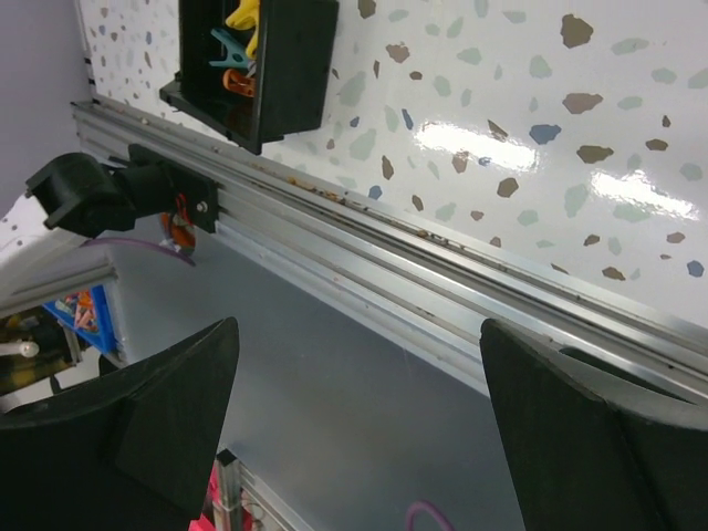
How far into the scene is the surface at (437, 219), counting from the camera?
34.2 cm
Distance of the surface at (197, 195) relative to the surface at (665, 87)?
48.1 cm
closer to camera: the surface at (197, 195) or the surface at (665, 87)?
the surface at (665, 87)
What's the 3D distance the surface at (195, 63) to the surface at (214, 282)?
28.8 cm
Find the depth of the surface at (214, 282).
60.1 cm
The surface at (437, 219) and the surface at (402, 180): distance?
4.3 cm
Please tell me the depth of the surface at (195, 63) as seen from the camera.
41.7 cm
